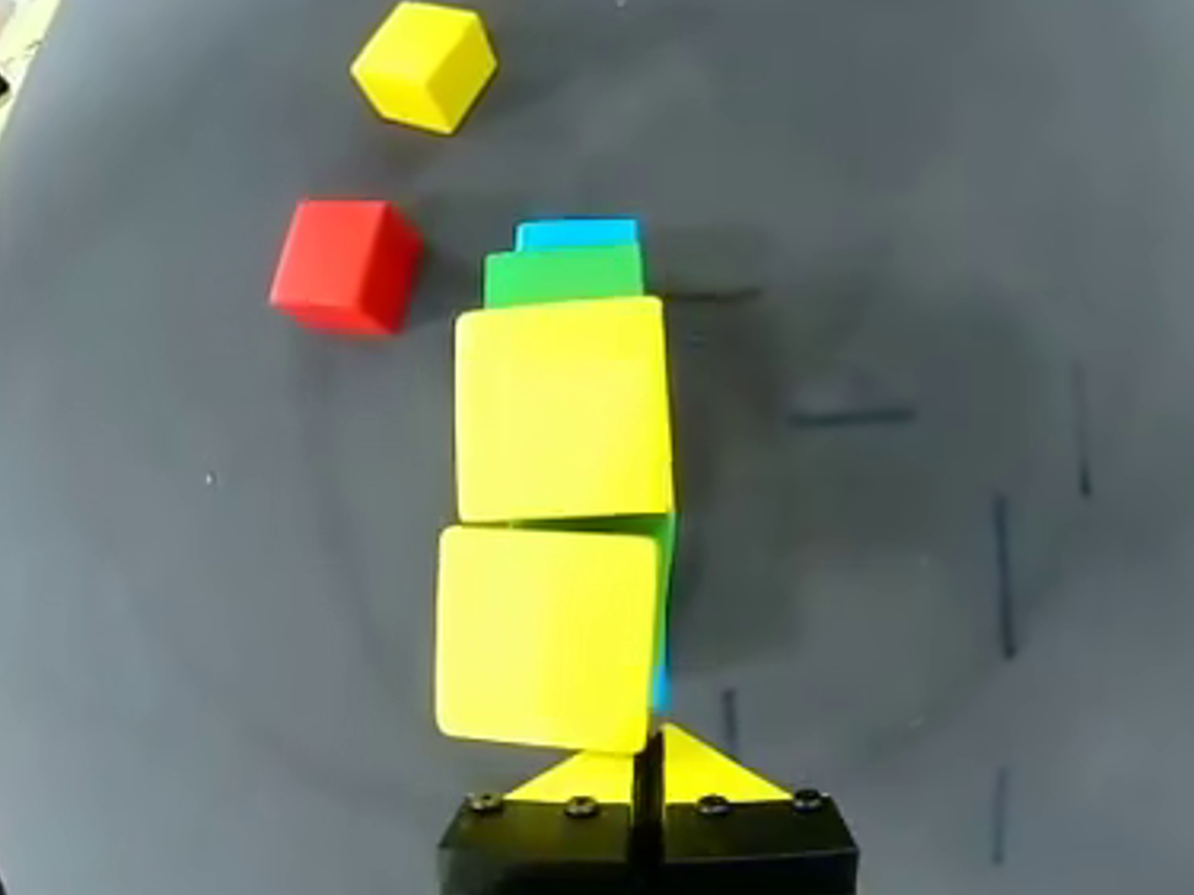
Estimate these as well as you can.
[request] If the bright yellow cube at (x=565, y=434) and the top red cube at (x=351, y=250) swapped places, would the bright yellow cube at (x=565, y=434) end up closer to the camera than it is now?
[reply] no
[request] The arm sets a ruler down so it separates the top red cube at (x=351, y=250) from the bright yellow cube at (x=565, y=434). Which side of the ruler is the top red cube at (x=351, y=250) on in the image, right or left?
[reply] left
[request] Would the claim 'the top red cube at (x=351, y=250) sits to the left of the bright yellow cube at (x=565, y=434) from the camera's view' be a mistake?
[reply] no
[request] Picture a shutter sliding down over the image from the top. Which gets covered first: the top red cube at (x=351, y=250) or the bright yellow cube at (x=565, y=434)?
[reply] the top red cube
